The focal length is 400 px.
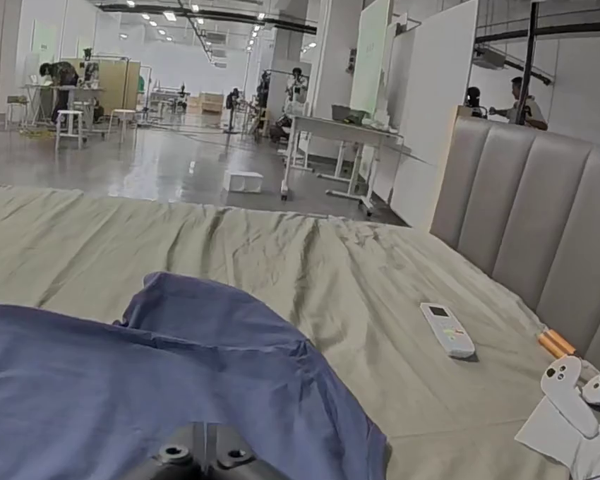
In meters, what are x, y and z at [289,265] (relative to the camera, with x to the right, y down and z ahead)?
(-0.019, 0.045, 0.723)

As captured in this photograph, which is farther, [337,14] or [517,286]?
[337,14]

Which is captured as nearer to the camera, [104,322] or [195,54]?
[104,322]

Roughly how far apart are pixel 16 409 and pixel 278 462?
235 millimetres

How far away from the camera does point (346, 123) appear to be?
11.637 feet

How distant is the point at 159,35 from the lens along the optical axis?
6.35 m

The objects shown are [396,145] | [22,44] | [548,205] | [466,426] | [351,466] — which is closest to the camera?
[351,466]

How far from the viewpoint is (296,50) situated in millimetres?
6810

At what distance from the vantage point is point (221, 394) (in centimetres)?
36.5

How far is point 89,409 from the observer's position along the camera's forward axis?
0.30 metres

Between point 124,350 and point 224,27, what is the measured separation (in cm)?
743.8

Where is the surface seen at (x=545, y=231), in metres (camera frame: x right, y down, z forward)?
(0.497, -0.022, 0.724)

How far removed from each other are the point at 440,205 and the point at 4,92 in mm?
7205

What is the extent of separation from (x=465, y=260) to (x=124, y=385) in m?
0.83

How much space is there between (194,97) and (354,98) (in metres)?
3.35

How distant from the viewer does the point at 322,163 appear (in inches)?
217.59

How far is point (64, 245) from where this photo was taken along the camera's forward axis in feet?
1.97

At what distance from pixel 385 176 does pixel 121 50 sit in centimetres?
549.3

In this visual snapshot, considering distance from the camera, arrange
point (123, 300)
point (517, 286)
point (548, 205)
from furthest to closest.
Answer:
point (517, 286), point (548, 205), point (123, 300)

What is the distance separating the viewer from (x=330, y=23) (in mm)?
5433

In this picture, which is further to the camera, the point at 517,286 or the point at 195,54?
the point at 195,54

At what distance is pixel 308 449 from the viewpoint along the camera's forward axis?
0.32 meters

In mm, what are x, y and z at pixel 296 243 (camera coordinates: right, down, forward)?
(-8, 8, 836)
